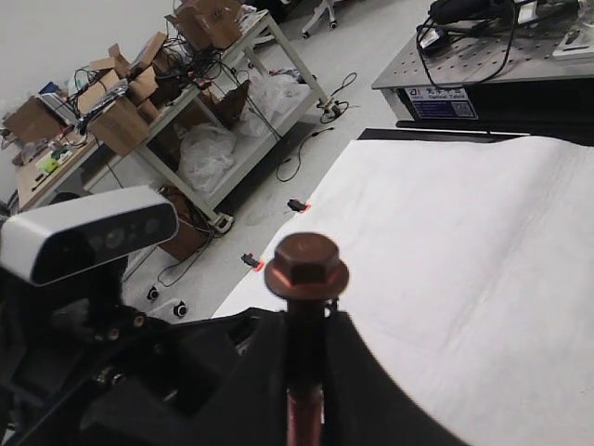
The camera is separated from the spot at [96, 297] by 7 inches.
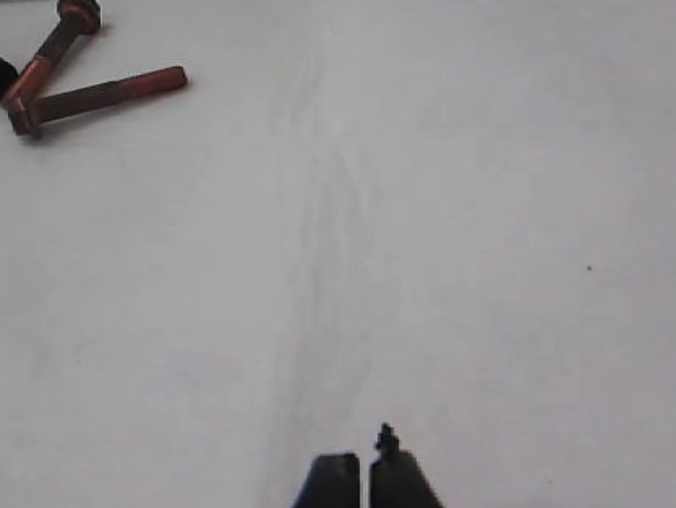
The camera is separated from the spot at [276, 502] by 9 inches.
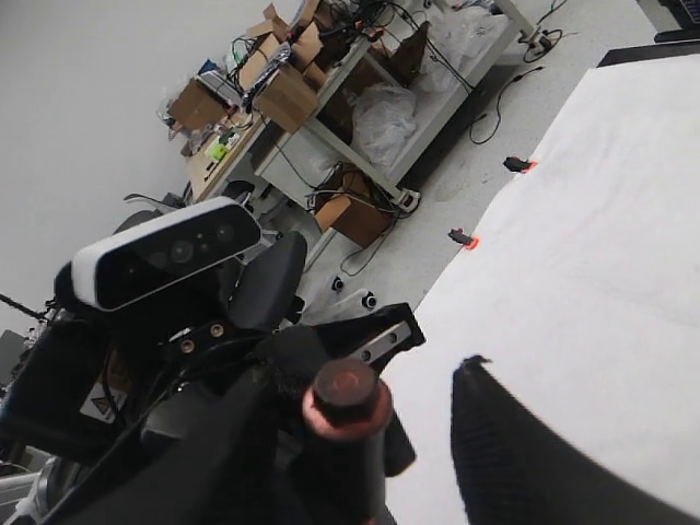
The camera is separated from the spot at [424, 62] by 113 inches.
